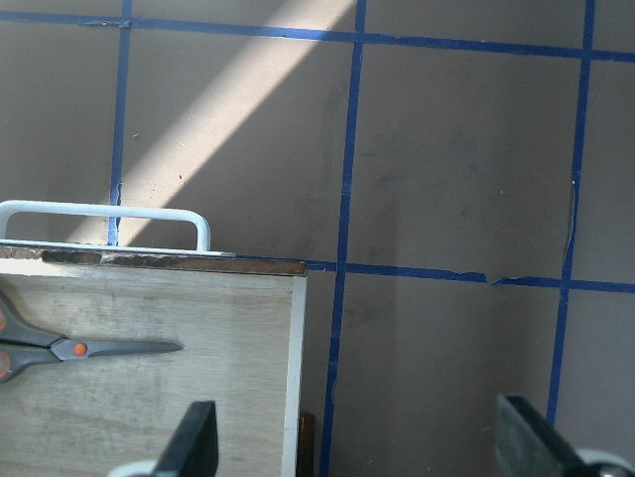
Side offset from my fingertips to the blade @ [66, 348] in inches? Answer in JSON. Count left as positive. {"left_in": 8.5}
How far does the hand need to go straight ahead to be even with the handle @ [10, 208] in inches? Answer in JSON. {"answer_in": 8.2}
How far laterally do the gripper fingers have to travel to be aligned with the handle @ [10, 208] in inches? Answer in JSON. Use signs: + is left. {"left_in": 10.1}
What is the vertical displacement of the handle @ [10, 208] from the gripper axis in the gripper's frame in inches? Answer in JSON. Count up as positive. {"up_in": 2.5}
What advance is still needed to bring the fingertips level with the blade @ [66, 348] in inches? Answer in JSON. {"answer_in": 8.1}
